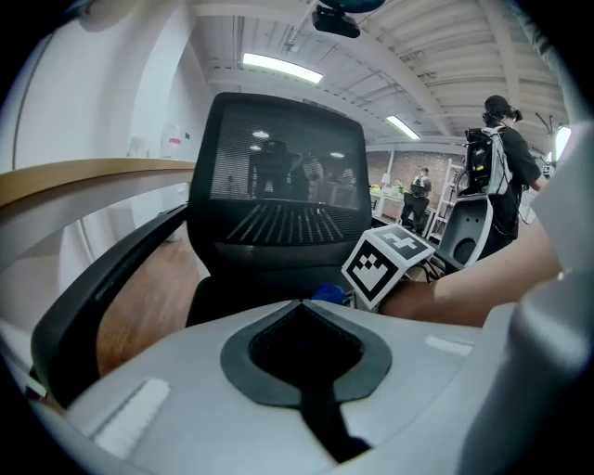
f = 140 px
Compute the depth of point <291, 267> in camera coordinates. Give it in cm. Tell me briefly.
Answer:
Point <291, 267> is at a depth of 43.4 cm.
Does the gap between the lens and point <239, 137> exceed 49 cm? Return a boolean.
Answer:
False
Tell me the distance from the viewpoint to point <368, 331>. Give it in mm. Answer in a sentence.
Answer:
From the viewpoint of this photo, point <368, 331> is 60 mm away.
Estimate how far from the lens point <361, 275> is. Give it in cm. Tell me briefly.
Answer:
The camera is separated from point <361, 275> by 15.1 cm.
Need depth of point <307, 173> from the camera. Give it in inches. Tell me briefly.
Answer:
Point <307, 173> is at a depth of 14.0 in.
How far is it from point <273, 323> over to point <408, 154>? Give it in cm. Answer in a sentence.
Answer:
The direct distance between point <273, 323> and point <408, 154> works out to 563.7 cm.
